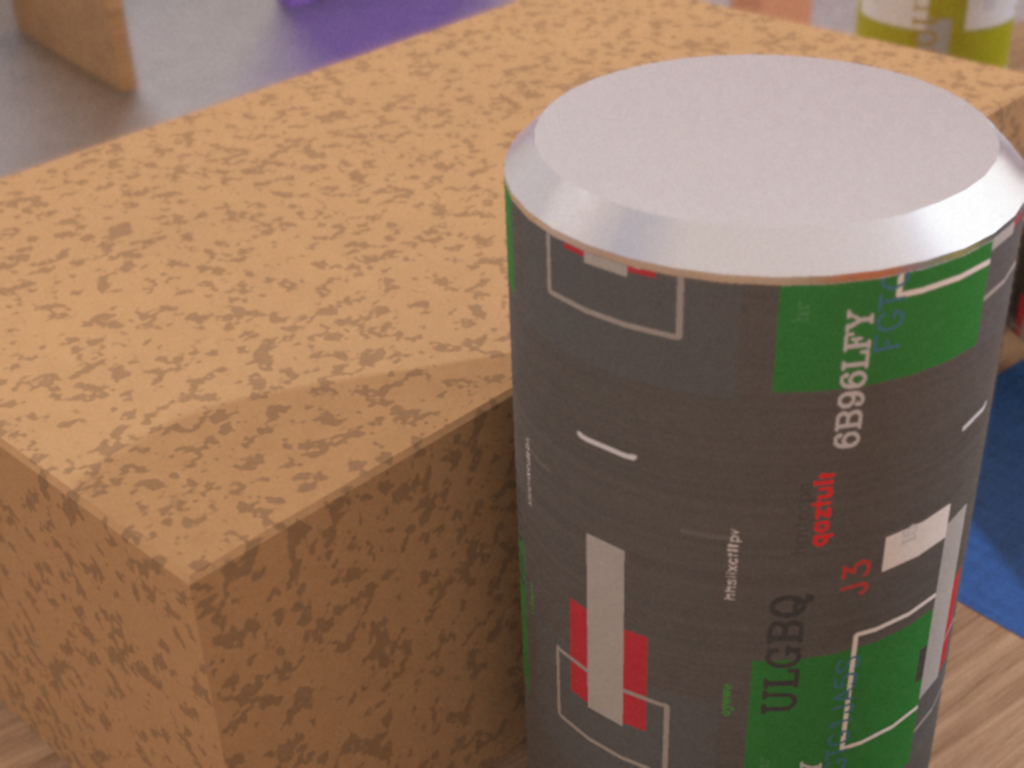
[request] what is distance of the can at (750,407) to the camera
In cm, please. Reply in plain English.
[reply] The distance from the camera to the can at (750,407) is 16.2 cm.
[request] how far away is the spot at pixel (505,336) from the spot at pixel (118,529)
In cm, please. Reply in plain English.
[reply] The distance of the spot at pixel (118,529) from the spot at pixel (505,336) is about 7.1 cm.
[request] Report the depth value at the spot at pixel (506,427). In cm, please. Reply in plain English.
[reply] The spot at pixel (506,427) appears at a camera distance of 21.8 cm.
